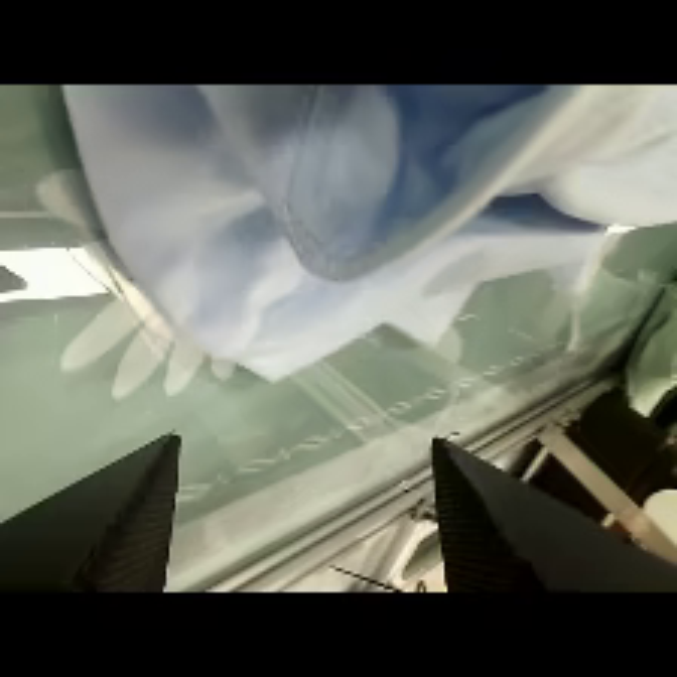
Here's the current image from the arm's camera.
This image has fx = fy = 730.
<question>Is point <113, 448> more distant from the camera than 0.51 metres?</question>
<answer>nope</answer>
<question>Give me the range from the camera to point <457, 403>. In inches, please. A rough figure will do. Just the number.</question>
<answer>17</answer>
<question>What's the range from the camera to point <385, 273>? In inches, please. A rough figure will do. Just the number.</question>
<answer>11</answer>
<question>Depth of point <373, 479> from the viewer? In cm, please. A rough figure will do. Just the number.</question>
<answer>40</answer>
